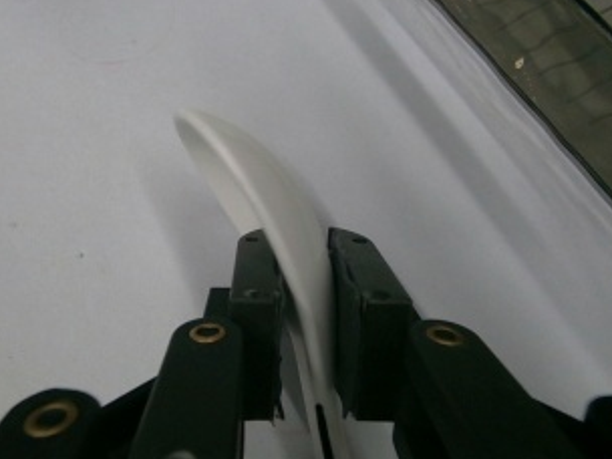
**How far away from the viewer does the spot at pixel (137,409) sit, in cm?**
6.0 cm.

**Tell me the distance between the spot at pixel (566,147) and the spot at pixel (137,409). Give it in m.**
0.128 m.

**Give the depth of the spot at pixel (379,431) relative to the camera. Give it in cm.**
9.0 cm.

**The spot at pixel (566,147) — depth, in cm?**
13.0 cm.

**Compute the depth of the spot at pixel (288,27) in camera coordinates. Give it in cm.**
14.2 cm.

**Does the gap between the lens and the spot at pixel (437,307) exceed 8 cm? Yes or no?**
Yes.

